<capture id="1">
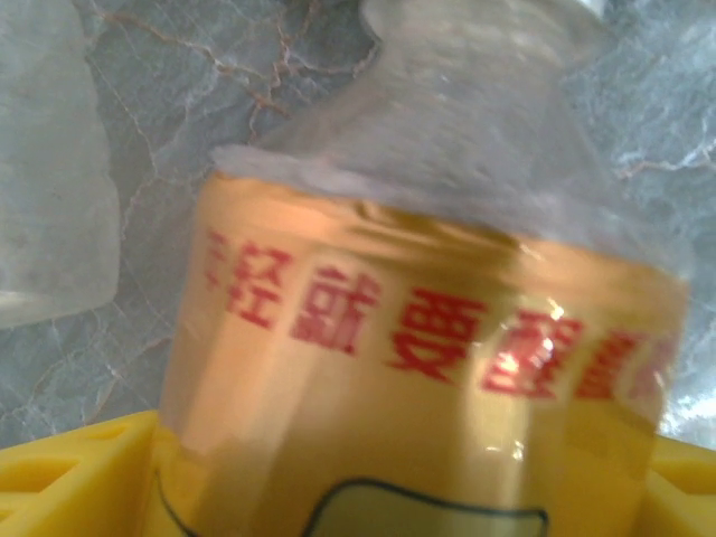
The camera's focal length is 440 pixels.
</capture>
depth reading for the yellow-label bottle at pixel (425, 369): 53 mm.
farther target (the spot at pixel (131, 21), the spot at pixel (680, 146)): The spot at pixel (131, 21).
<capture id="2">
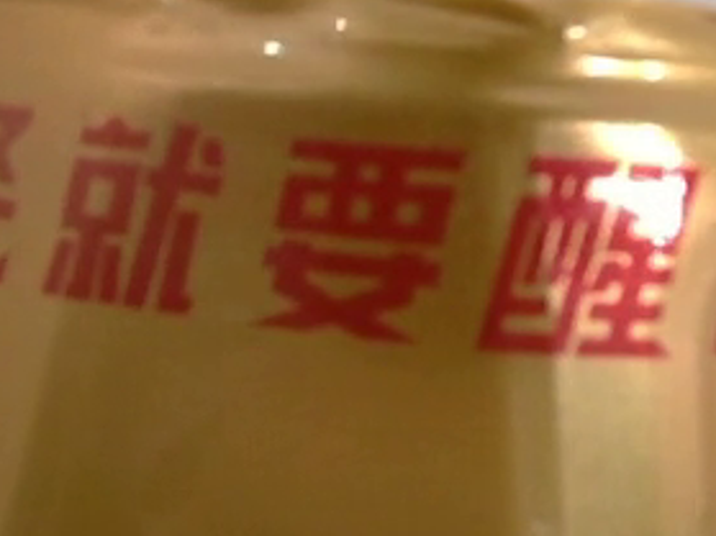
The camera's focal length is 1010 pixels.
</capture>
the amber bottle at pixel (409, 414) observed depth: 52 mm.
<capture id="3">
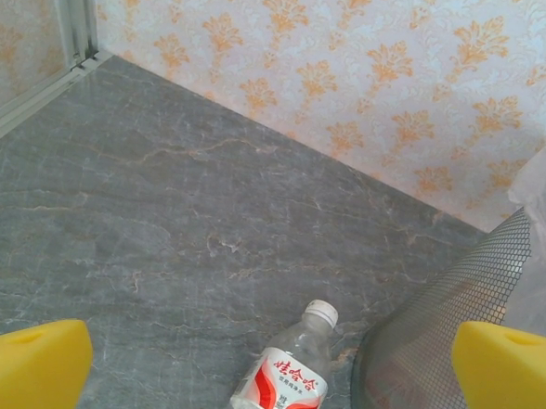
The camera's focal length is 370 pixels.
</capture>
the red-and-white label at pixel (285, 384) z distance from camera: 289 mm.
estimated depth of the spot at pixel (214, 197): 448 mm.
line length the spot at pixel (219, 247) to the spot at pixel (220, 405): 159 mm.
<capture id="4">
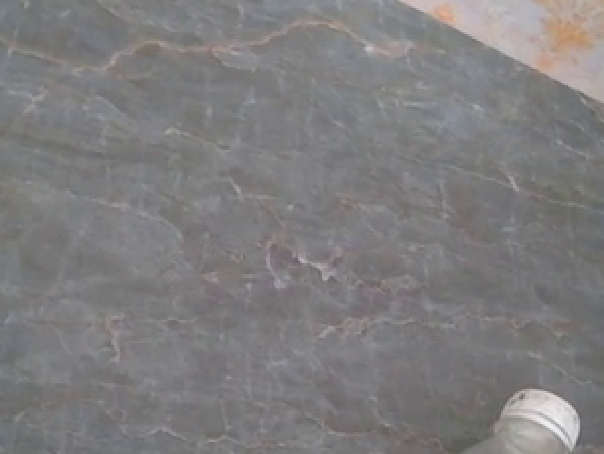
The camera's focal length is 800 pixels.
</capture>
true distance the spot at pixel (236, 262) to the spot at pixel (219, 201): 35 mm.
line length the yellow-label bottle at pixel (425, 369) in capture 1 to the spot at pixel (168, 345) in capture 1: 85 mm.
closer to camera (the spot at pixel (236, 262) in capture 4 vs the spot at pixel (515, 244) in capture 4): The spot at pixel (236, 262) in capture 4.
